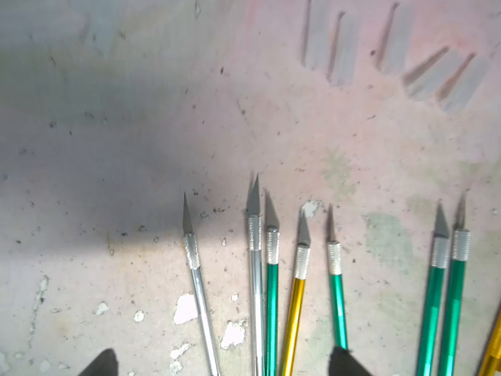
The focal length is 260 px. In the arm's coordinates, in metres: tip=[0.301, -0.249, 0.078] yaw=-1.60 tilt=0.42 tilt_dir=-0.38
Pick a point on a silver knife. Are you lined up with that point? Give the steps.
Silver knife: at (201, 299)
Spot straight below the gripper: (206, 280)
Gap right in the image ≈ -0.003 m
Gap up in the image ≈ -0.011 m
Image right, in the arm's axes = (cos(yaw), sin(yaw)) = (cos(-1.60), sin(-1.60)) = (-0.029, -1.000)
Image up, in the arm's axes = (-sin(yaw), cos(yaw)) = (1.000, -0.029)
Move = gap right × image right + gap up × image up = -0.003 × (-0.029, -1.000) + (-0.011) × (1.000, -0.029) = (-0.011, 0.003) m
Target = tip + move = (0.301, -0.249) + (-0.011, 0.003) = (0.290, -0.246) m
Length of the move = √((-0.011)² + 0.003²) = 0.011 m
Lined up (within 0.02 m)? 0.011 < 0.02, so yes
